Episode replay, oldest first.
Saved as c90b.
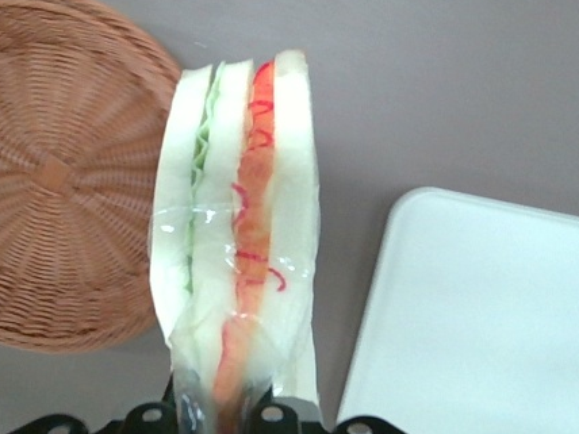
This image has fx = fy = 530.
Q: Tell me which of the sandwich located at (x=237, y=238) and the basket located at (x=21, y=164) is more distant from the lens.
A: The basket lies farther out.
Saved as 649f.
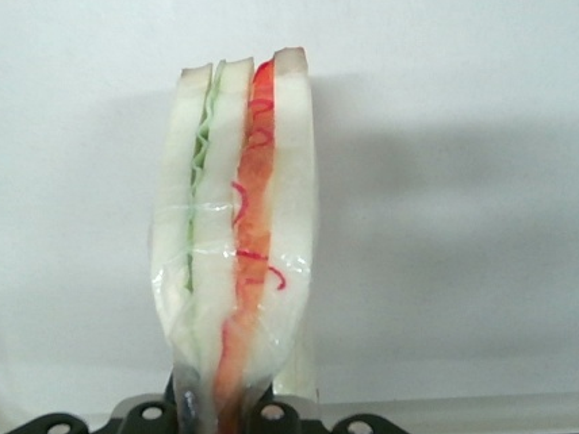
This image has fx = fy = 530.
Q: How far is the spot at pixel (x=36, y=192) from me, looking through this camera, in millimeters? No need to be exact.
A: 269 mm or so.
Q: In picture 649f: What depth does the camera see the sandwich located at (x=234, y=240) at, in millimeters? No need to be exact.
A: Roughly 134 mm.
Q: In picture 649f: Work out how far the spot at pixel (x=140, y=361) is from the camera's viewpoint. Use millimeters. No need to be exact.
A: Close to 298 mm.
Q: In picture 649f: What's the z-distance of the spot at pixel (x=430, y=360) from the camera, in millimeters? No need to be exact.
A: I'd say 292 mm.
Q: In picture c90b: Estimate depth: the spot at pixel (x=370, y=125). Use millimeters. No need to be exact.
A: Estimated at 446 mm.
